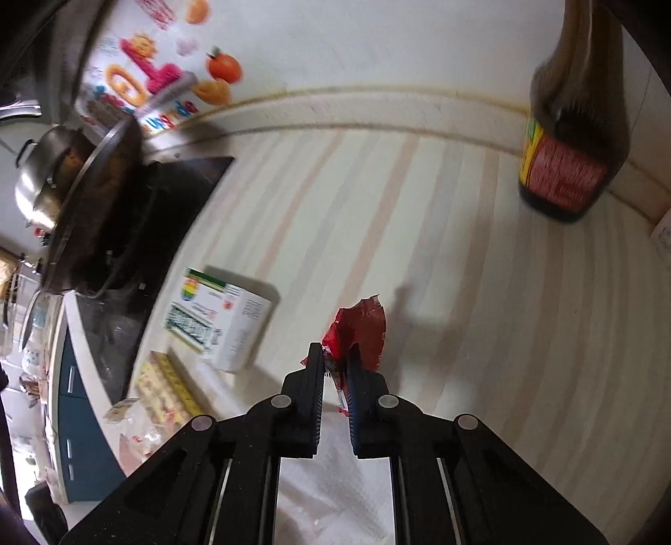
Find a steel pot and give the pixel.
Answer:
[42, 180]

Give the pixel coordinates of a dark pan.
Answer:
(96,201)

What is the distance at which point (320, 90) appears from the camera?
0.725 ft

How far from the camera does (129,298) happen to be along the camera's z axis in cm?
28.4

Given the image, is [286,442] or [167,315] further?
[167,315]

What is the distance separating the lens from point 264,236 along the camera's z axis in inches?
9.07

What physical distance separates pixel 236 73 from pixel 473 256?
1.087 ft

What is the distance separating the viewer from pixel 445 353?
0.148 metres

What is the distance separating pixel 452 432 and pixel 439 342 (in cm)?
9.3

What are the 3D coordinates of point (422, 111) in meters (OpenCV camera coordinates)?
(0.082, -0.160, 0.190)

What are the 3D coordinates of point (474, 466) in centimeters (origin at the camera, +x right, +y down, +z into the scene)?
(3.7, 4.8, 4.7)

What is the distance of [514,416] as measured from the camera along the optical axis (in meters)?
0.117

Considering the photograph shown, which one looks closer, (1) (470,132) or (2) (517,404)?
(2) (517,404)

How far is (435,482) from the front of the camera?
4.4 cm

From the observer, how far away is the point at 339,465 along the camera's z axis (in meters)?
0.129

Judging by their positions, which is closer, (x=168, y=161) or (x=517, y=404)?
(x=517, y=404)

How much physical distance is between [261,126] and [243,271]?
0.222m

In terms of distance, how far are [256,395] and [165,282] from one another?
190 mm

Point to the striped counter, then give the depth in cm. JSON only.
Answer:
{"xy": [461, 294], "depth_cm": 15.7}

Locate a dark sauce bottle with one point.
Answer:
(574, 138)

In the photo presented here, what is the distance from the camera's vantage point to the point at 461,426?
0.207 ft

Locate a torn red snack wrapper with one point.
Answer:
(365,327)
